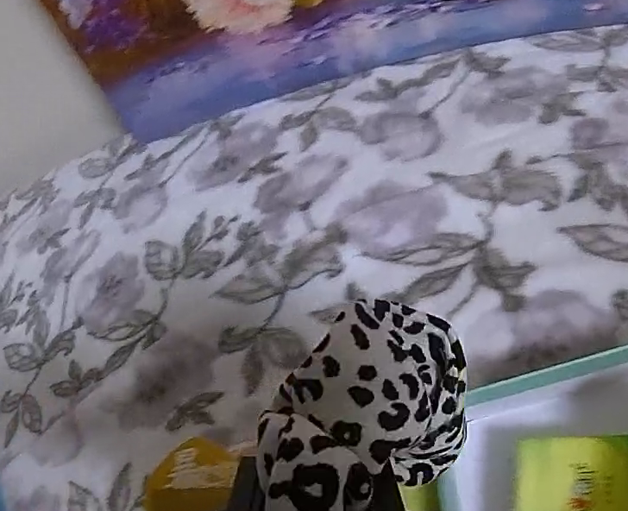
[request] How much distance lies between the leopard-print cloth at x=360, y=416 and the round gold packet at x=191, y=481, point to point? Measure in centimeters.
[reply] 13.9 cm
[request] I want to know how far the surface at x=324, y=100 is from the camera. Measure in centimeters.
[reply] 39.6 cm
[request] Tell which is farther away: the round gold packet at x=191, y=481 or the leopard-print cloth at x=360, y=416.
[reply] the round gold packet
[request] Determine the distance from the green packet at x=580, y=494 to the surface at x=200, y=136. Measure in centimeters.
[reply] 37.5 cm
[request] camera to the green packet at x=580, y=494 distance pls
Measure in centimeters.
[reply] 16.2 cm
[request] What is the true 3D distance from the surface at x=413, y=252 to the surface at x=385, y=20? Measure in centimeters.
[reply] 19.3 cm
[request] Find the distance between the surface at x=385, y=20 and the camera. Measure in centimeters.
[reply] 36.7 cm
[request] How far is the surface at x=200, y=136 from me, looking through this camera? Measure in centimeters.
[reply] 42.7 cm
